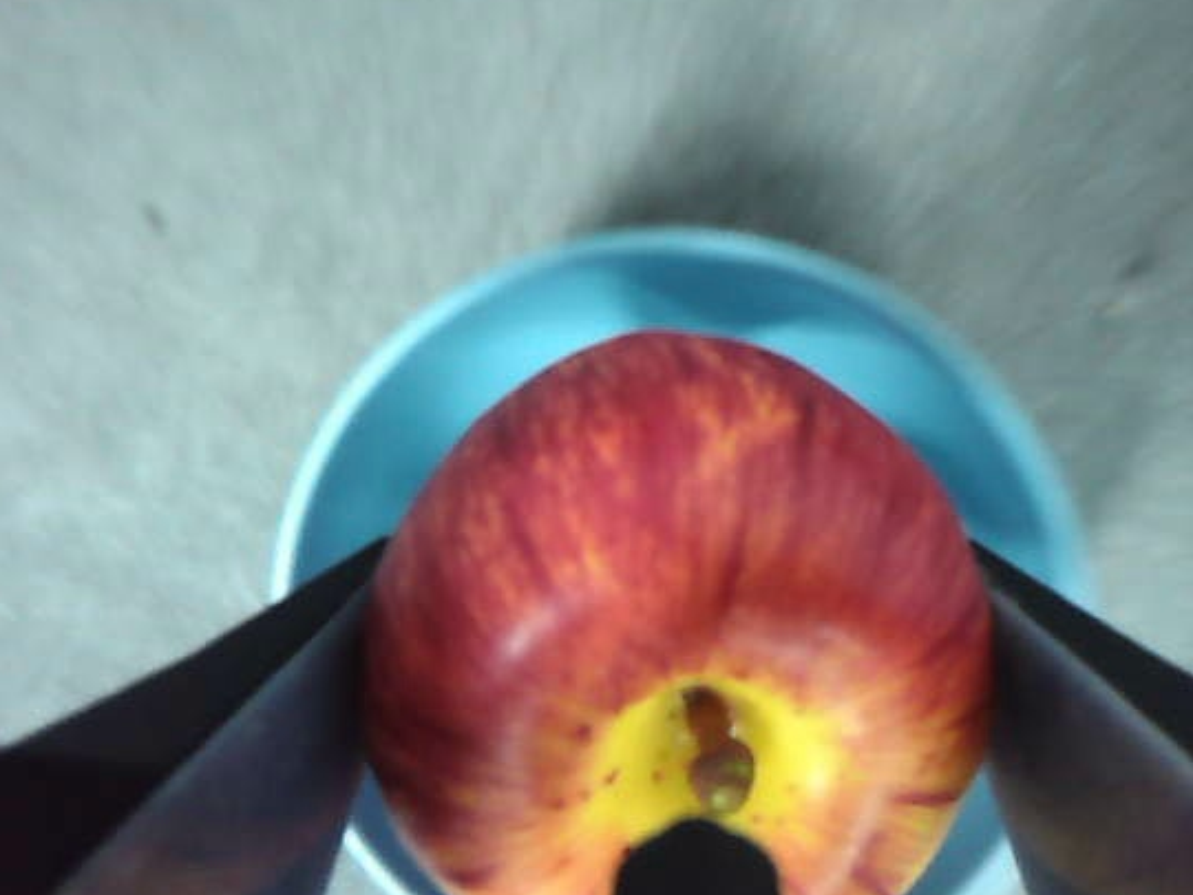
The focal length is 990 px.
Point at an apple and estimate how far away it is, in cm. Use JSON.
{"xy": [677, 593], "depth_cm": 8.8}
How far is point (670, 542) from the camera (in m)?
0.088
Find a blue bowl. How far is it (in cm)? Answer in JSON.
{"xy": [769, 295], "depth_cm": 15.6}
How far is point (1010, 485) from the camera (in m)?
0.149
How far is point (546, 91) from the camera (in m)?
0.197
